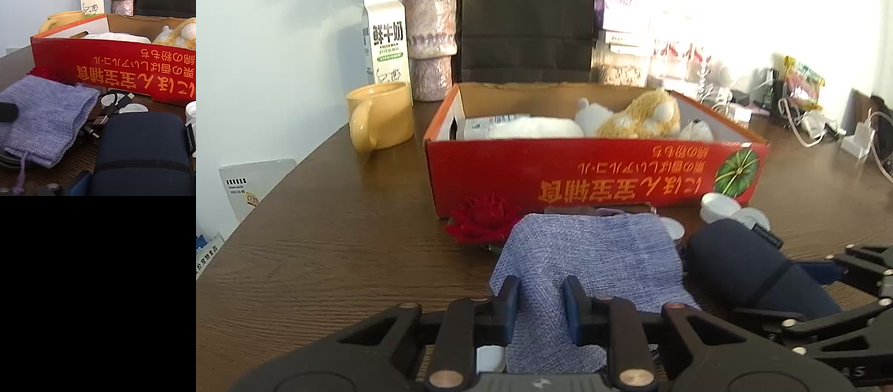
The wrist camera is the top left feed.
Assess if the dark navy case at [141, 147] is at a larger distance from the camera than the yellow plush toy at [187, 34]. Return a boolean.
False

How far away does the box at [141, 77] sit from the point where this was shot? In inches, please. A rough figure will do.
About 10 inches

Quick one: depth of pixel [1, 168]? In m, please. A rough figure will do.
About 0.19 meters

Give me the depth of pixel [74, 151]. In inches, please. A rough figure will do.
About 8 inches

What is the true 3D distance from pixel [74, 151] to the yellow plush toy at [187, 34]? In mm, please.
About 189 millimeters

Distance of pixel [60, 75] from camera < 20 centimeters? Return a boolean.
False

